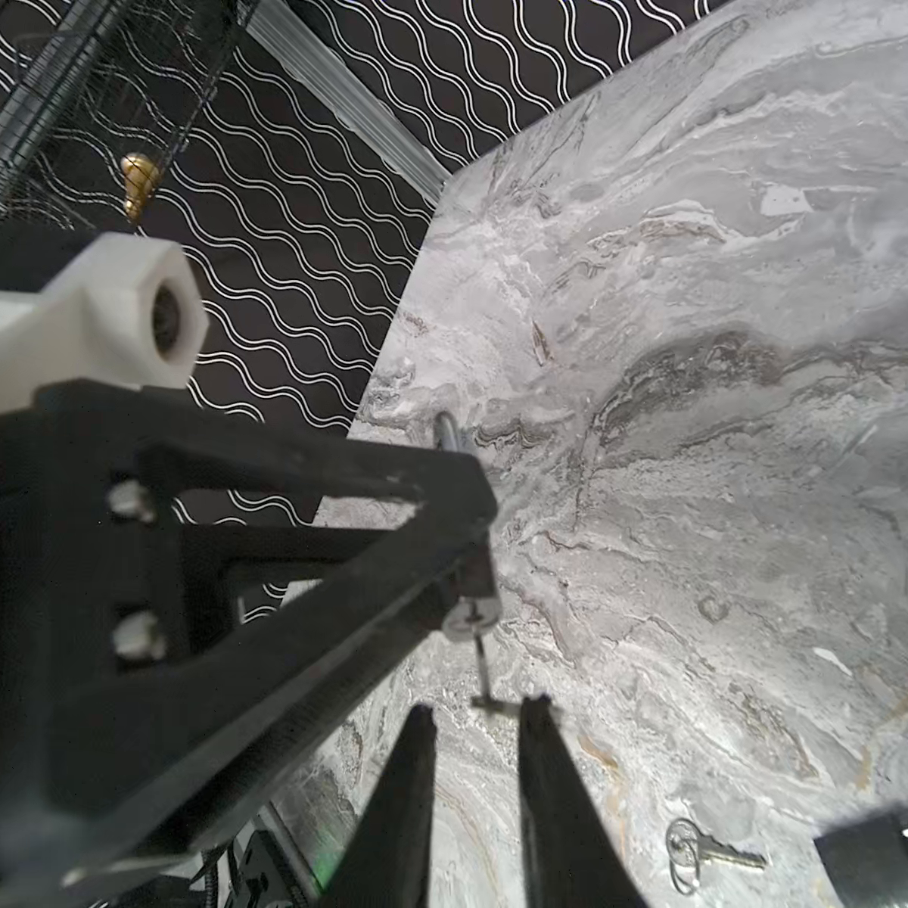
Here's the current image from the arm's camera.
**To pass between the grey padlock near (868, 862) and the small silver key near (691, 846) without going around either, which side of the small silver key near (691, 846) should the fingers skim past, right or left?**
right

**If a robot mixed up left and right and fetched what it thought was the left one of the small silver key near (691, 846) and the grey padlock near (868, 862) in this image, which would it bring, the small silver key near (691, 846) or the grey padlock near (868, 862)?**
the grey padlock

